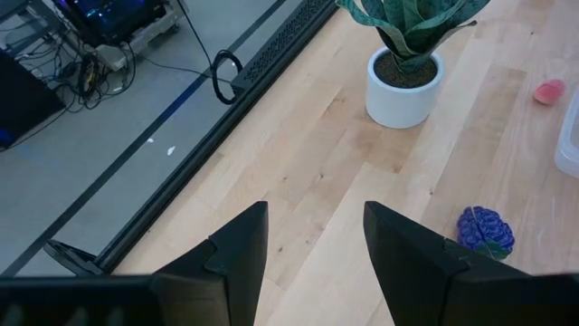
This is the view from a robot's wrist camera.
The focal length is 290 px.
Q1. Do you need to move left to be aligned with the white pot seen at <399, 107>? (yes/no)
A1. no

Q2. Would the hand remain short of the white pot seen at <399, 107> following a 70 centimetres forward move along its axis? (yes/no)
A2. no

